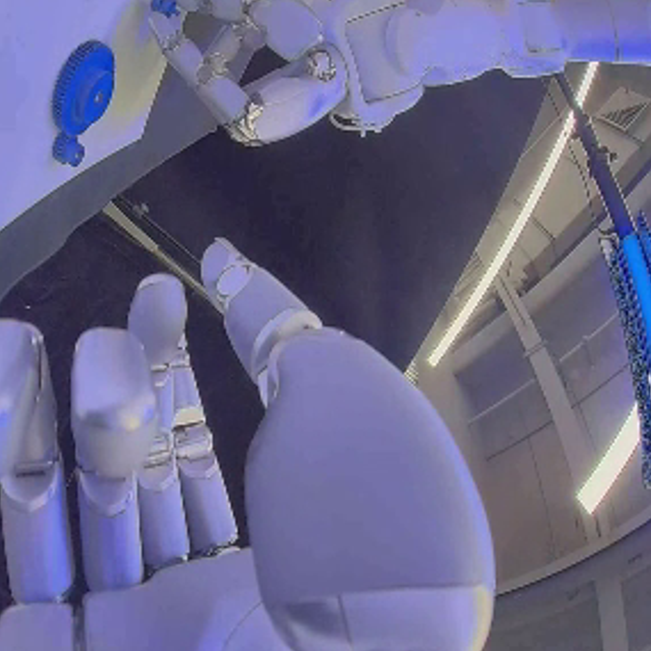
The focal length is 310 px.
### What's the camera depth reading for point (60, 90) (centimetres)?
approximately 13.3 cm

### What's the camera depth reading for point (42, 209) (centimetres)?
approximately 18.4 cm

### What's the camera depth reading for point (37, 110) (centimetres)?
approximately 12.9 cm

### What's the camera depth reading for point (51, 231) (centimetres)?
approximately 20.4 cm

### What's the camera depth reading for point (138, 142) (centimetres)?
approximately 30.5 cm

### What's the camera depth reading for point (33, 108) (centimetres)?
approximately 12.4 cm

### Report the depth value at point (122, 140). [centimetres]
approximately 26.7 cm

